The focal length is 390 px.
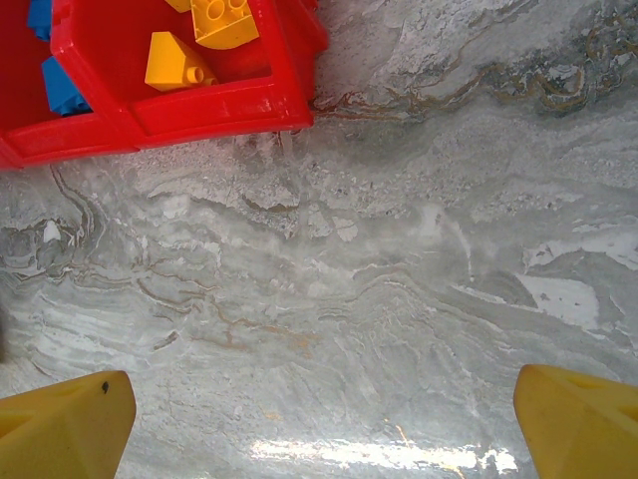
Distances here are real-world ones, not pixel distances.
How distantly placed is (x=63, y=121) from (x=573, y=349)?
1.043ft

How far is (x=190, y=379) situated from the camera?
10.05 inches

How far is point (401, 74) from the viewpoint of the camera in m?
0.211

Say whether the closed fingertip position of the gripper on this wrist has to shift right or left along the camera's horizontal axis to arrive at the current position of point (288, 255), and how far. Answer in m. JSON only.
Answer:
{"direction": "left", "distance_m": 0.020}

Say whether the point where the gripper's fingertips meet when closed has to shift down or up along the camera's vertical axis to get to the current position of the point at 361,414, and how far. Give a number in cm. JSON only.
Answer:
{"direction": "down", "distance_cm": 5.9}

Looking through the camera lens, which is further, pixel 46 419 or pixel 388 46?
pixel 388 46

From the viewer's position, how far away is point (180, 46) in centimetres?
22.9

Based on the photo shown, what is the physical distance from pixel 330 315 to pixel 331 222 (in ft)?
0.174

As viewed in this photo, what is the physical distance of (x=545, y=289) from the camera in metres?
0.179

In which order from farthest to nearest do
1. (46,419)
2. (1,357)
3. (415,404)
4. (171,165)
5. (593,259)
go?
(1,357) → (171,165) → (415,404) → (593,259) → (46,419)

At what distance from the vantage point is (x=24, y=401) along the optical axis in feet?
0.244

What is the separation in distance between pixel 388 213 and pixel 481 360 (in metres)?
0.087

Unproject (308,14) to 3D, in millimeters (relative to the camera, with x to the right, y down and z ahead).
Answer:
(-6, -109, 187)

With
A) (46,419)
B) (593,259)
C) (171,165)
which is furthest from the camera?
(171,165)

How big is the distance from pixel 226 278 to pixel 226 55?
0.145 m

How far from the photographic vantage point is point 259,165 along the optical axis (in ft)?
0.797

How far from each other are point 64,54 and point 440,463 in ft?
0.934

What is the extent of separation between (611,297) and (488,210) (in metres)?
0.064

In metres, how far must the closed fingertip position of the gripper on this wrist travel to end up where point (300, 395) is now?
0.142

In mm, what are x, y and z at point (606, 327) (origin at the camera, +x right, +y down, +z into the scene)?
(126, 39, 169)

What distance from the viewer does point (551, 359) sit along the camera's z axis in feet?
0.580

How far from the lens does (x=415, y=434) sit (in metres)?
0.199

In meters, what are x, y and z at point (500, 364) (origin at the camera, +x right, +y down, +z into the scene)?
(0.086, 0.060, 0.185)

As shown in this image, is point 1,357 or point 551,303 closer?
point 551,303

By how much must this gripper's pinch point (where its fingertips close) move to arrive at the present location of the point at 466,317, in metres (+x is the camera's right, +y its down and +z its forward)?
(0.071, 0.003, 0.099)

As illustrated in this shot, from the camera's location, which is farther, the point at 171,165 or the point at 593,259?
the point at 171,165

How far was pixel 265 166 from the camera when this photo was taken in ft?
0.792
